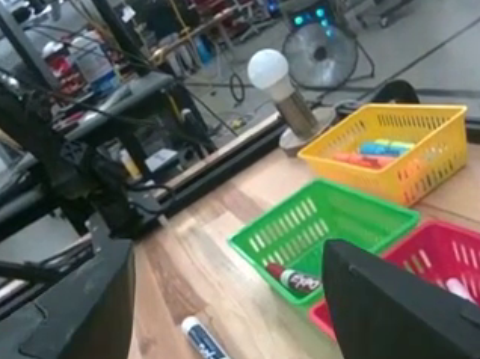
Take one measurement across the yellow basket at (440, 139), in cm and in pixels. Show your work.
Physical span ≈ 17.1 cm
Opposite edges: (299, 154), (467, 154)
Apparent span = 467 − 299 = 168 px
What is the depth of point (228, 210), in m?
0.680
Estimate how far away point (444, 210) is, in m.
0.429
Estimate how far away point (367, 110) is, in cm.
58.3
